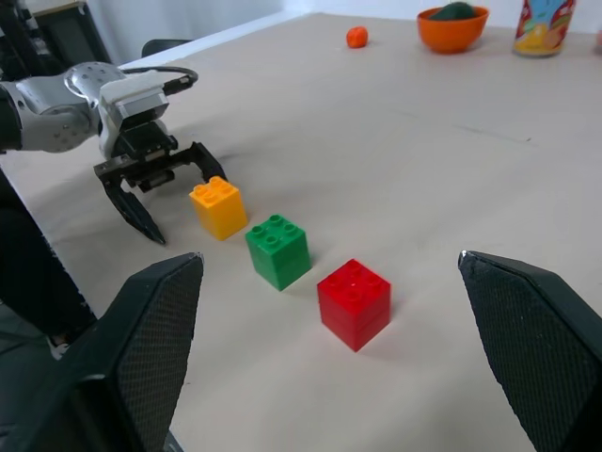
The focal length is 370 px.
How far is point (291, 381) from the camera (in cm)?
20.2
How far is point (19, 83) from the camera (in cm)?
31.0
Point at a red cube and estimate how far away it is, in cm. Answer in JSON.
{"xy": [355, 301], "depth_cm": 19.3}
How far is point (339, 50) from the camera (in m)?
0.669
